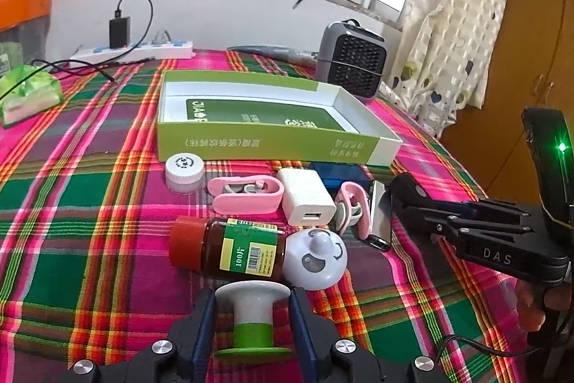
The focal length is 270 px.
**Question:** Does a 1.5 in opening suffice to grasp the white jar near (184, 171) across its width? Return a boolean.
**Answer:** true

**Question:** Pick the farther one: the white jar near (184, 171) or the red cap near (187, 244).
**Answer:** the white jar

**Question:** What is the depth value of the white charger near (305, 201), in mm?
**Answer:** roughly 167 mm

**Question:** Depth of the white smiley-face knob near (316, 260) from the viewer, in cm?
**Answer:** roughly 13.7 cm

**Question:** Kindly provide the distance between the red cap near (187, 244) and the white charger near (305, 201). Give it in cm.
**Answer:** roughly 8.2 cm

